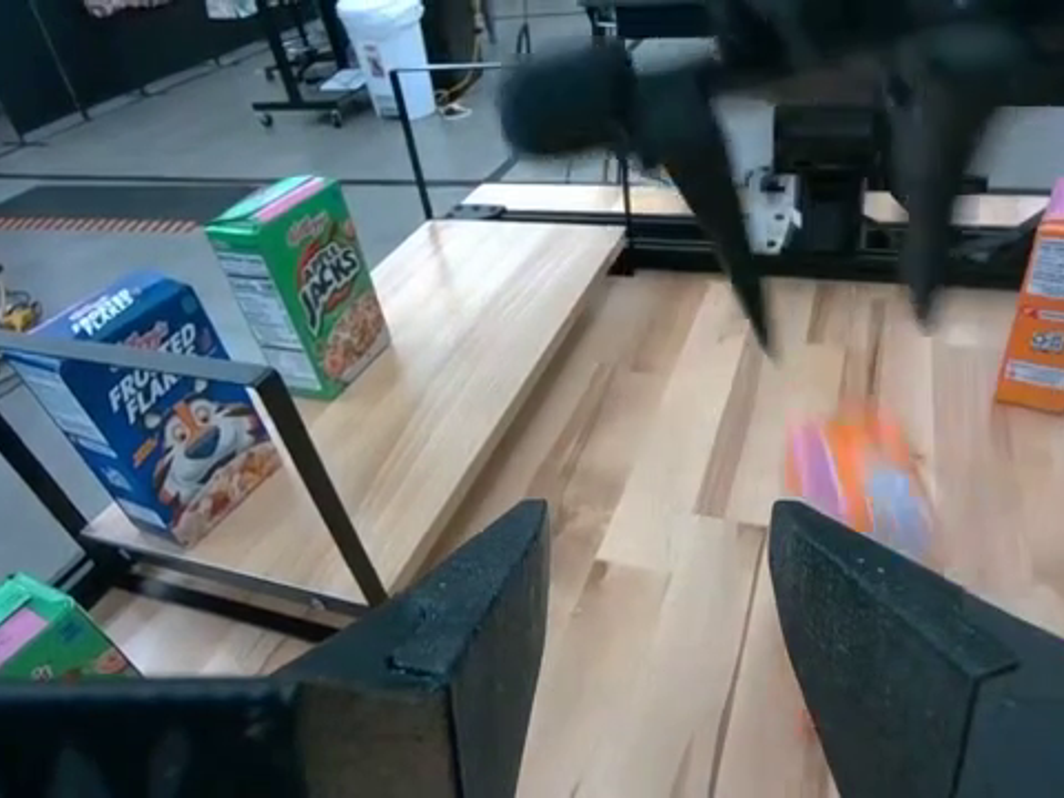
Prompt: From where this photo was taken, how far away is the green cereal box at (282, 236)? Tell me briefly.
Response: Maybe 40.6 cm.

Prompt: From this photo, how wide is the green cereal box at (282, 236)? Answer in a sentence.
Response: I'd estimate 8.1 cm.

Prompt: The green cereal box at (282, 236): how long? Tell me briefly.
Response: 12.8 cm or so.

